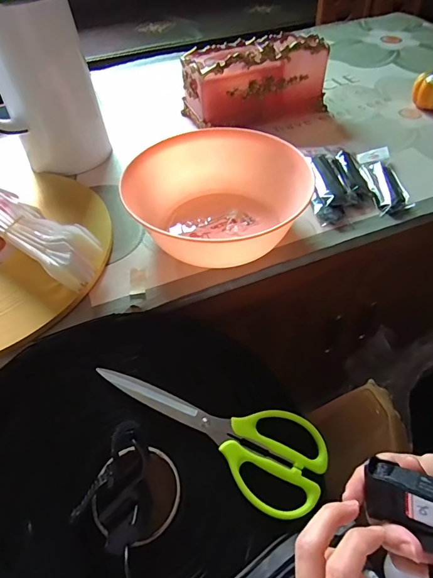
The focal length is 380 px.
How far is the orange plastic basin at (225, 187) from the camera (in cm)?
52.6
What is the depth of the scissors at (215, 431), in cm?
38.9
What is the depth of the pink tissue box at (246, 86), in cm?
74.1
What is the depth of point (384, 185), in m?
0.587
